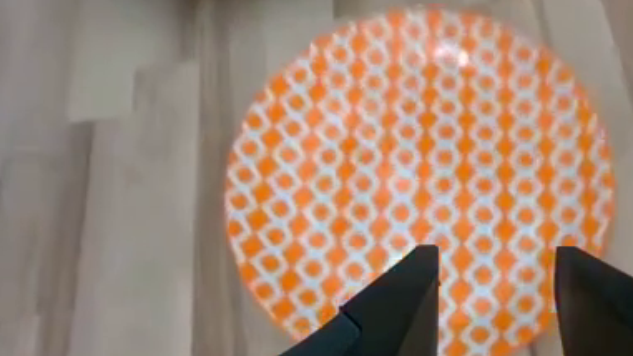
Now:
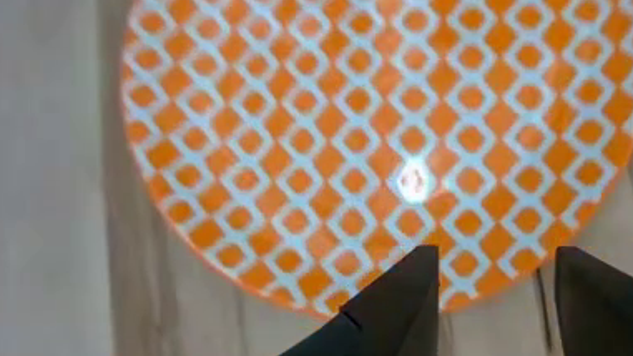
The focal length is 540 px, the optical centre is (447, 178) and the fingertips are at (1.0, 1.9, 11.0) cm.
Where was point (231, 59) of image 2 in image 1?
[305, 178]
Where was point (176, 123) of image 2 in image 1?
[263, 224]
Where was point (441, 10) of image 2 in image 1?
[463, 152]
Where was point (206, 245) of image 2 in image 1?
[284, 316]
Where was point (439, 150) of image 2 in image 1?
[460, 251]
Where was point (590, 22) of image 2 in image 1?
[568, 166]
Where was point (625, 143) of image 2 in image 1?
[594, 250]
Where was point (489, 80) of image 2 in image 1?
[497, 203]
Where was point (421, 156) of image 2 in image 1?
[447, 255]
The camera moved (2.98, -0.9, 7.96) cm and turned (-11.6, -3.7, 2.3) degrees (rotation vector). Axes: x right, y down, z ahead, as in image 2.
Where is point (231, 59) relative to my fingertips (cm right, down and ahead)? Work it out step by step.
Same point in image 1: (305, 178)
Lens distortion: small
With the camera's turn undone = (305, 178) rotated by (11.6, 3.7, -2.3) degrees = (337, 73)
Disparity in x = 337 - 231 = 106 px
Pixels from centre = 337 - 447 = -110 px
Depth = (focal length · move right - pixels from centre · move ahead) / disparity = (540 · 2.98 - (-110) · 7.96) / 106 = (1609.2 - (-875.6)) / 106 = 2484.8 / 106 = 23.4 cm
Right of the camera = (x - centre x) · depth / focal length = (231 - 447) · 23.4 / 540 = -9.4 cm
Down from the camera = (y - centre y) · depth / focal length = (59 - 178) · 23.4 / 540 = -5.2 cm
From the fingertips = (right, down, depth) - fingertips = (-9.4, -5.2, 23.4) - (1.0, 1.9, 11.0) = (-10.4, -7.1, 12.4) cm
Between the fingers? no
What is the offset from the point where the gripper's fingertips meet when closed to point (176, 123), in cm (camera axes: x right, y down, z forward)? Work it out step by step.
Same point in image 1: (263, 224)
Lens distortion: small
With the camera's turn undone = (263, 224) rotated by (11.6, 3.7, -2.3) degrees = (301, 121)
Disparity in x = 301 - 176 = 125 px
Pixels from centre = 301 - 447 = -146 px
Depth = (focal length · move right - pixels from centre · move ahead) / disparity = (540 · 2.98 - (-146) · 7.96) / 125 = (1609.2 - (-1162.16)) / 125 = 2771.36 / 125 = 22.2 cm
Right of the camera = (x - centre x) · depth / focal length = (176 - 447) · 22.2 / 540 = -11.1 cm
Down from the camera = (y - centre y) · depth / focal length = (123 - 178) · 22.2 / 540 = -2.3 cm
From the fingertips = (right, down, depth) - fingertips = (-11.1, -2.3, 22.2) - (1.0, 1.9, 11.0) = (-12.1, -4.2, 11.2) cm
Between the fingers? no
